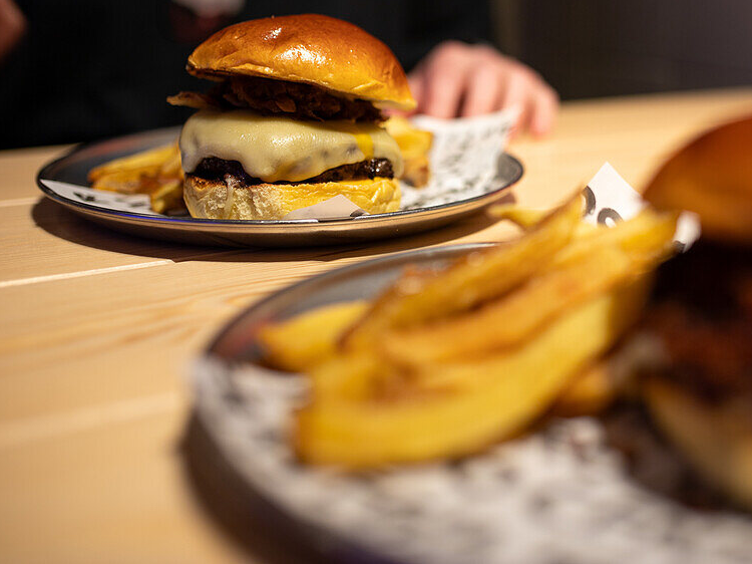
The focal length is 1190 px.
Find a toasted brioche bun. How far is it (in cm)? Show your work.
Position in the image: (307, 57)
Edge pixels: (202, 44), (402, 72)
Size in the image = sqrt((402 - 202)^2 + (72 - 44)^2) = 202 px
True size ≈ 9.0 cm
Distance = focal length * true size / size in the image = 1190 * 9.0 / 202 = 53.0 cm
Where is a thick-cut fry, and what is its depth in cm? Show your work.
Position in the image: (465, 406)
Edge pixels: (306, 459), (640, 300)
Size in the image = sqrt((640 - 306)^2 + (459 - 300)^2) = 370 px
True size ≈ 10.0 cm
Distance = focal length * true size / size in the image = 1190 * 10.0 / 370 = 32.2 cm
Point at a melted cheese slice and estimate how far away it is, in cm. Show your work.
Position in the image: (282, 145)
Edge pixels: (178, 139), (399, 149)
Size in the image = sqrt((399 - 178)^2 + (149 - 139)^2) = 221 px
True size ≈ 10.0 cm
Distance = focal length * true size / size in the image = 1190 * 10.0 / 221 = 53.8 cm
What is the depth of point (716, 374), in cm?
32.2
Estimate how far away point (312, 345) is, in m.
0.353
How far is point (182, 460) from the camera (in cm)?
34.6
